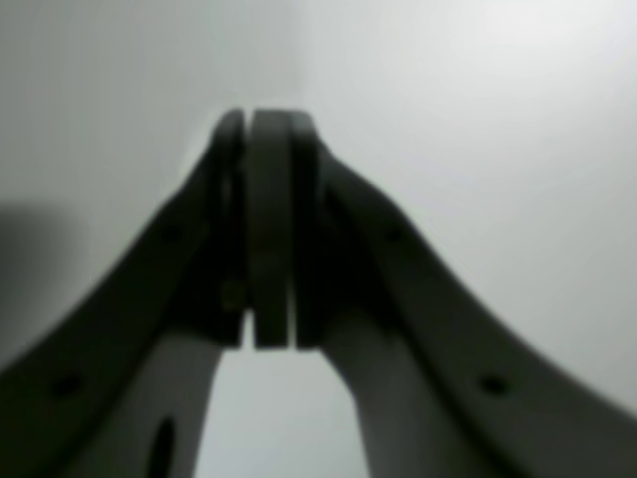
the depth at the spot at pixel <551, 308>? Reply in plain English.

From the viewpoint of this photo, the spot at pixel <551, 308> is 21.3 centimetres away.

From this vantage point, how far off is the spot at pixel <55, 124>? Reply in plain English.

Along the camera's viewing axis, the spot at pixel <55, 124> is 14.0 centimetres out.

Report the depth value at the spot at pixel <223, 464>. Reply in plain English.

The spot at pixel <223, 464> lies at roughly 18.0 centimetres from the camera.

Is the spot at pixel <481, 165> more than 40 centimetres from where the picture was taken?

No.

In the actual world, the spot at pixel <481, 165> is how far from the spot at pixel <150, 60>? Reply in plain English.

The spot at pixel <481, 165> and the spot at pixel <150, 60> sit about 11.4 centimetres from each other.

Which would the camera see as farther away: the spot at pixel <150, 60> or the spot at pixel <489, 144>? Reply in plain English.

When the spot at pixel <150, 60> and the spot at pixel <489, 144> are compared by camera distance, the farther is the spot at pixel <489, 144>.

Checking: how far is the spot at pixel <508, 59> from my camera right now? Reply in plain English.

The spot at pixel <508, 59> lies at roughly 18.6 centimetres from the camera.

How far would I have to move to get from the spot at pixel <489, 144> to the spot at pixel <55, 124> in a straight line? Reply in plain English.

The direct distance between the spot at pixel <489, 144> and the spot at pixel <55, 124> works out to 13.7 centimetres.

